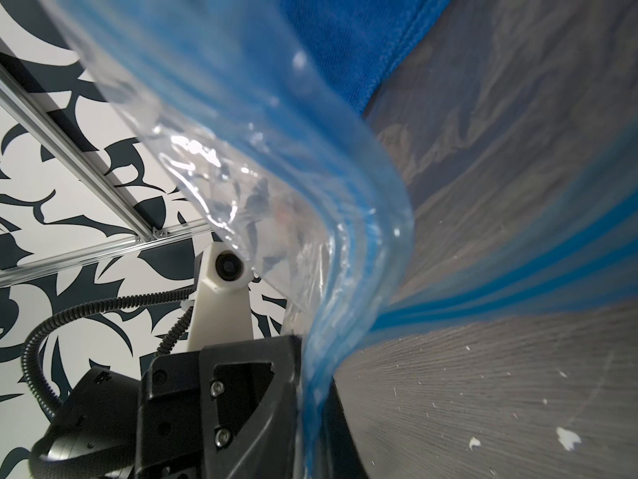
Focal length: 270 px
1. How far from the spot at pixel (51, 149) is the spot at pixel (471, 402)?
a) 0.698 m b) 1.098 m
a) 0.698 m
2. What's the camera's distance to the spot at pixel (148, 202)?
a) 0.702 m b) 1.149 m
a) 0.702 m
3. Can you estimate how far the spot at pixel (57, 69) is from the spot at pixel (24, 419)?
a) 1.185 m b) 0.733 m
b) 0.733 m
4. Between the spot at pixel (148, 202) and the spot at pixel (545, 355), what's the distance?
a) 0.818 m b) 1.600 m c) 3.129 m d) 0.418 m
a) 0.818 m
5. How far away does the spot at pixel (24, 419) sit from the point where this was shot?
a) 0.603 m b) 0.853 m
a) 0.603 m
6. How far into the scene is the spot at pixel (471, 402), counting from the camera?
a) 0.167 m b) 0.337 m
a) 0.167 m
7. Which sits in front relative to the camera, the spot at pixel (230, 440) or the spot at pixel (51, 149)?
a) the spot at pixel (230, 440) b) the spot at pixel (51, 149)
a) the spot at pixel (230, 440)
